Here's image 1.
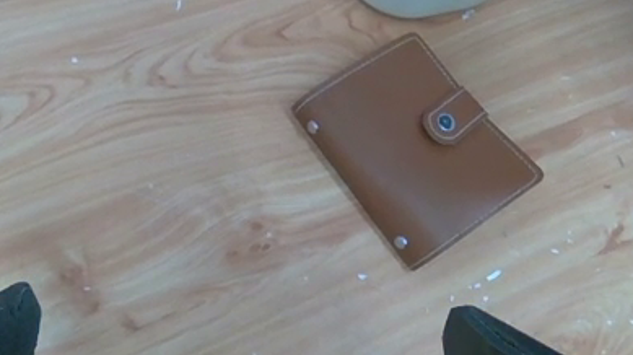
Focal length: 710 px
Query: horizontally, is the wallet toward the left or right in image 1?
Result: right
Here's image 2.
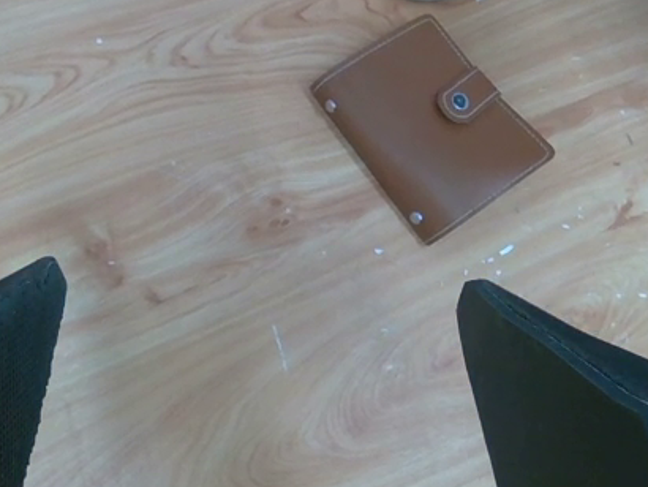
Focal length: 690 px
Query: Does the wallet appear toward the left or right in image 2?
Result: right
